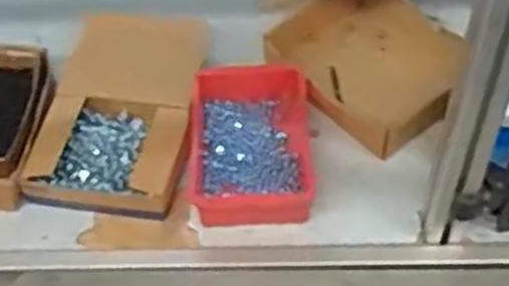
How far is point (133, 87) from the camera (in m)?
0.862
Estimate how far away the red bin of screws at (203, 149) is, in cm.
86.7
